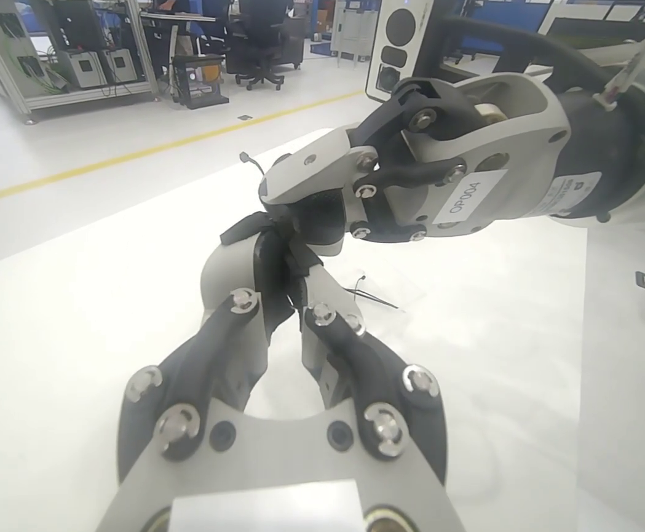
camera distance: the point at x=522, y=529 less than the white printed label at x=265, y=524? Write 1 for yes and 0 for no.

0

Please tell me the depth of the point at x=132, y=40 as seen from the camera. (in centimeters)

224.3

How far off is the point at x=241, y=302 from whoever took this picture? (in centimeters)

8.9

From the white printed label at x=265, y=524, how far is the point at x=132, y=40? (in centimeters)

363.4

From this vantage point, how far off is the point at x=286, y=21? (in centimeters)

340.6

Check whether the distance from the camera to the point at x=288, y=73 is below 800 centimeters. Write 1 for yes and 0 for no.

1

